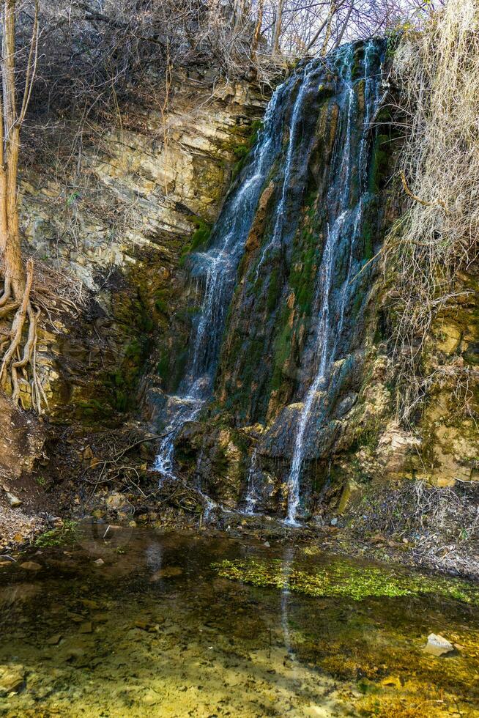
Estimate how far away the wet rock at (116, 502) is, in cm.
620.3
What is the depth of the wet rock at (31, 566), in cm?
425.0
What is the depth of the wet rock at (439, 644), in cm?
327.5
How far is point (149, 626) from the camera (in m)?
3.385
